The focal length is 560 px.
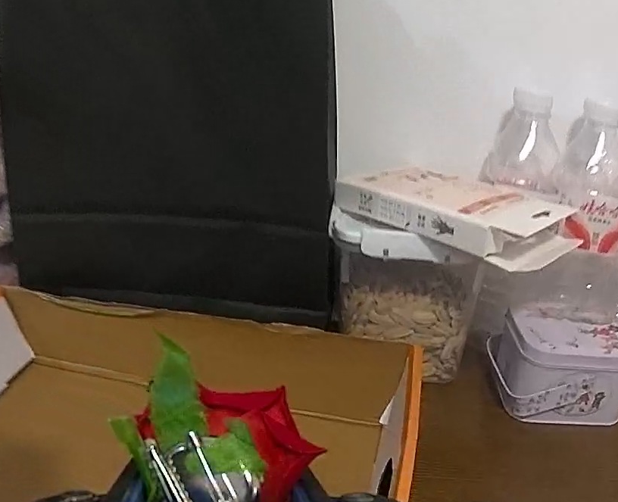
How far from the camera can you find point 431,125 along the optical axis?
0.454 meters

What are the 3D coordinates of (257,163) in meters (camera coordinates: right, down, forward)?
(-0.033, -0.057, 0.364)

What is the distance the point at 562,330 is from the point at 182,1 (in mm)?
347

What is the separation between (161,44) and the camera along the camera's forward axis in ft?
1.137

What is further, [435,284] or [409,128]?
[409,128]

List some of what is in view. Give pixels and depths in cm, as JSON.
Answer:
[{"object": "red artificial rose", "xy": [276, 437], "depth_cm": 12.1}, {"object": "tin", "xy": [564, 376], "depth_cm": 36.8}, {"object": "seed jar", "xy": [405, 316], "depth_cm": 40.6}]

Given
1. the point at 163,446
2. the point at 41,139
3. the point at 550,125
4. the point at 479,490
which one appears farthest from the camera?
the point at 550,125

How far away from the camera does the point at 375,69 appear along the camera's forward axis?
1.452 feet

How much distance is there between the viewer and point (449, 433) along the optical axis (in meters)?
0.372

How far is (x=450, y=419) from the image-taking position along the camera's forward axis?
1.267ft

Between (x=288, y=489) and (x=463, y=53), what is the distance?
15.78 inches

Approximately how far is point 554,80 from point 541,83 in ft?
0.040

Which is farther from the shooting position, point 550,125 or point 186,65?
point 550,125

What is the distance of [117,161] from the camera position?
38.1 centimetres

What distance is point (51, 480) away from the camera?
306 millimetres

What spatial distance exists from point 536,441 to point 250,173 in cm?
27.3

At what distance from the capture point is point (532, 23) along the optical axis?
408 millimetres

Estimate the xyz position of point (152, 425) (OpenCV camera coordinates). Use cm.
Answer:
(-3.5, 4.0, 12.0)
